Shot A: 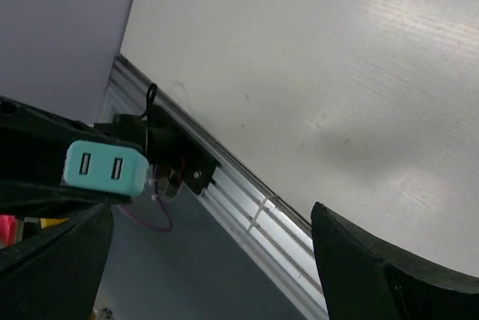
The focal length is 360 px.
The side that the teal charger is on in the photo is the left.
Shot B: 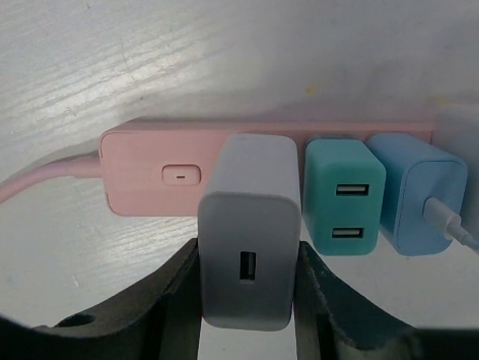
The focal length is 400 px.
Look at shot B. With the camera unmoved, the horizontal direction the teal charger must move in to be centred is left.
